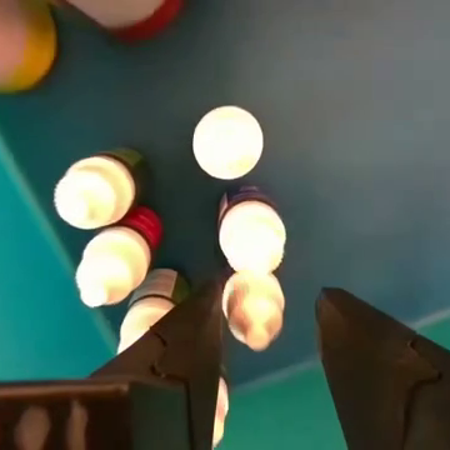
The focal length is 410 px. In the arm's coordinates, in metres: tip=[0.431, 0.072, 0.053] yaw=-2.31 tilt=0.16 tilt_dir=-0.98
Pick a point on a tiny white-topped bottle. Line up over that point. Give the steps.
Tiny white-topped bottle: pixel (251, 224)
Where the gripper would land: (274, 299)
Gap right in the picture ≈ -0.007 m
Gap up in the picture ≈ 0.021 m
Picture right, in the arm's axes = (cos(yaw), sin(yaw)) = (cos(-2.31), sin(-2.31)) = (-0.674, -0.739)
Picture up, in the arm's axes = (-sin(yaw), cos(yaw)) = (0.739, -0.674)
Move = gap right * picture right + gap up * picture up = -0.007 * (-0.674, -0.739) + 0.021 * (0.739, -0.674) = (0.020, -0.009) m
New position = tip + move = (0.431, 0.072) + (0.020, -0.009) = (0.451, 0.063) m
Distance to move = sqrt(0.020^2 + (-0.009)^2) = 0.022 m
Lined up already (within 0.02 m)? 0.022 >= 0.02, so no
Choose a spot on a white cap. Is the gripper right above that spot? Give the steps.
White cap: pixel (229, 138)
Where the gripper would land: (274, 299)
Gap right in the picture ≈ -0.012 m
Gap up in the picture ≈ 0.042 m
Picture right, in the arm's axes = (cos(yaw), sin(yaw)) = (cos(-2.31), sin(-2.31)) = (-0.674, -0.739)
Picture up, in the arm's axes = (-sin(yaw), cos(yaw)) = (0.739, -0.674)
Move = gap right * picture right + gap up * picture up = -0.012 * (-0.674, -0.739) + 0.042 * (0.739, -0.674) = (0.039, -0.019) m
New position = tip + move = (0.431, 0.072) + (0.039, -0.019) = (0.470, 0.053) m
Distance to move = sqrt(0.039^2 + (-0.019)^2) = 0.043 m
Lined up (within 0.02 m)? 0.043 >= 0.02, so no
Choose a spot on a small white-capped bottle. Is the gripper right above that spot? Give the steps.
Small white-capped bottle: pixel (115, 260)
Where the gripper would land: (274, 299)
Gap right in the picture ≈ -0.041 m
Gap up in the picture ≈ 0.012 m
Picture right, in the arm's axes = (cos(yaw), sin(yaw)) = (cos(-2.31), sin(-2.31)) = (-0.674, -0.739)
Picture up, in the arm's axes = (-sin(yaw), cos(yaw)) = (0.739, -0.674)
Move = gap right * picture right + gap up * picture up = -0.041 * (-0.674, -0.739) + 0.012 * (0.739, -0.674) = (0.037, 0.022) m
New position = tip + move = (0.431, 0.072) + (0.037, 0.022) = (0.468, 0.094) m
Distance to move = sqrt(0.037^2 + 0.022^2) = 0.043 m
Lined up (within 0.02 m)? 0.043 >= 0.02, so no
